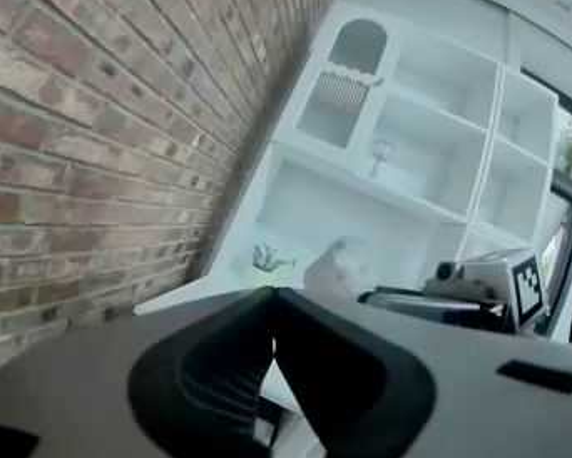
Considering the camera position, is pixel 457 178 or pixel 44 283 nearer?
pixel 44 283

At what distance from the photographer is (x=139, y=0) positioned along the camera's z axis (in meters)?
0.249

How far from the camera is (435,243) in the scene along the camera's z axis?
0.942 meters

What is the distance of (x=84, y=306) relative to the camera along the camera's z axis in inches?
19.86

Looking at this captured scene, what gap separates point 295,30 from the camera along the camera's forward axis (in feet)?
2.704

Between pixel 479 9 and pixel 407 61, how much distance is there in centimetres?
86.9

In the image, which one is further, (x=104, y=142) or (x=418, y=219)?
(x=418, y=219)

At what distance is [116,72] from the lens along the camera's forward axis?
299 millimetres

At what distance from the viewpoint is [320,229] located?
42.08 inches

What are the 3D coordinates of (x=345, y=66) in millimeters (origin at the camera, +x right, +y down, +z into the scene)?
(222, -567, 762)

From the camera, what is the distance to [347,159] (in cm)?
76.4

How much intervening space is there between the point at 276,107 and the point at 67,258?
0.979 m

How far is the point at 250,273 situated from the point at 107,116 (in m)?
0.722

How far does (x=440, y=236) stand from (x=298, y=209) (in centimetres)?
57.6

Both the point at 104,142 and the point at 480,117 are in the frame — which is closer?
the point at 104,142

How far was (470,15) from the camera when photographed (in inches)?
38.25

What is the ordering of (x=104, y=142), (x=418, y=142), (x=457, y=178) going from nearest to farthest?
1. (x=104, y=142)
2. (x=457, y=178)
3. (x=418, y=142)

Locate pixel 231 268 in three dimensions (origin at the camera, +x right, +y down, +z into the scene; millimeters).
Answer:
(-206, 155, 977)

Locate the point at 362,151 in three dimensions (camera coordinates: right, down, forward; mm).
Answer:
(245, -239, 758)

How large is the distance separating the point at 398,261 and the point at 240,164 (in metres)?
0.771

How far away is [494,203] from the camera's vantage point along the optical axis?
0.933 meters

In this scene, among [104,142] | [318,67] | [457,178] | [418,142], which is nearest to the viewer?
[104,142]

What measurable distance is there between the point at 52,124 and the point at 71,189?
124mm
